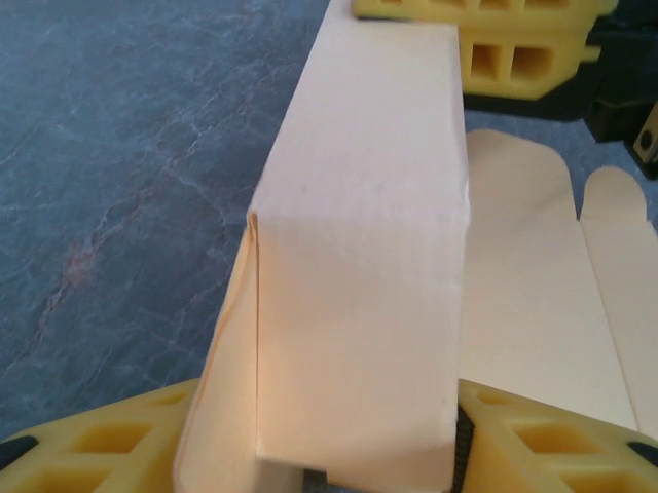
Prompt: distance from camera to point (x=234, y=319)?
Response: That's 6.5 centimetres.

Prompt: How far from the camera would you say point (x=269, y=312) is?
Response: Depth: 6.7 centimetres.

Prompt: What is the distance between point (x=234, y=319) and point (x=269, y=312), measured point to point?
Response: approx 0.6 centimetres

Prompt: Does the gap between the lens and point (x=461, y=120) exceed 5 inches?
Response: No

